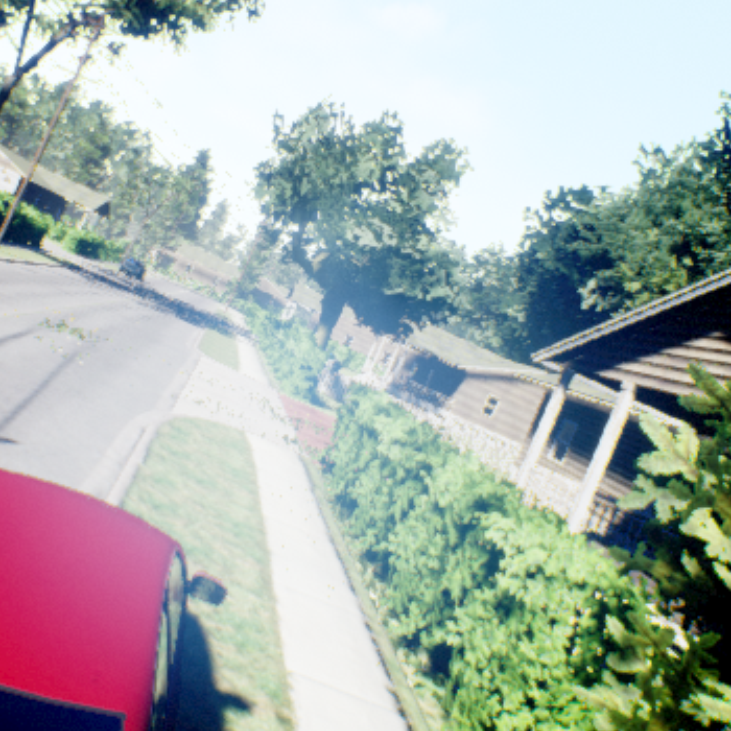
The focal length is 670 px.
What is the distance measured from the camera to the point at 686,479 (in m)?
4.88

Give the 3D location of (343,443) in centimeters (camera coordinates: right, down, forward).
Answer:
(-51, 153, 1393)

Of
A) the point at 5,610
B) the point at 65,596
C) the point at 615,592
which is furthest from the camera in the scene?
the point at 615,592

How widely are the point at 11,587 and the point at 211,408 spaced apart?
555 inches

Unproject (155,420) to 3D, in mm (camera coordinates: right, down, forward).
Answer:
(-3945, 990, 12337)

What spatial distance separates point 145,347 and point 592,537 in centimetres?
1390

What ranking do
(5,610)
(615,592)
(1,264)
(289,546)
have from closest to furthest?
(5,610) < (615,592) < (289,546) < (1,264)

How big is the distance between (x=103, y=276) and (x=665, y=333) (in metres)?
38.4

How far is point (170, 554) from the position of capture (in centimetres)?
348

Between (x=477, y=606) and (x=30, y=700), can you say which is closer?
(x=30, y=700)

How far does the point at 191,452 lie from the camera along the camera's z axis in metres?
11.4

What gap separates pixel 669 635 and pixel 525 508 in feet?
12.9

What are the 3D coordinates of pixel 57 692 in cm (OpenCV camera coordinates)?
(-99, 103, 217)

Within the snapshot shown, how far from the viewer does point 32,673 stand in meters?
2.17

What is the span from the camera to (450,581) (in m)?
7.50

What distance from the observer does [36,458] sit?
8.25 m

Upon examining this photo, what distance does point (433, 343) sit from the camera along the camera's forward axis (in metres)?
51.3

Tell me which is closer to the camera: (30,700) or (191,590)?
(30,700)

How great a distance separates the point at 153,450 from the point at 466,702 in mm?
6141

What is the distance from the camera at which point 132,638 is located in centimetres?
258

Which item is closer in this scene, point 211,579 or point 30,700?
point 30,700

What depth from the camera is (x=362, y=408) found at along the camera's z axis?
43.9 ft

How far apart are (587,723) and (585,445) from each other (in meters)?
18.5
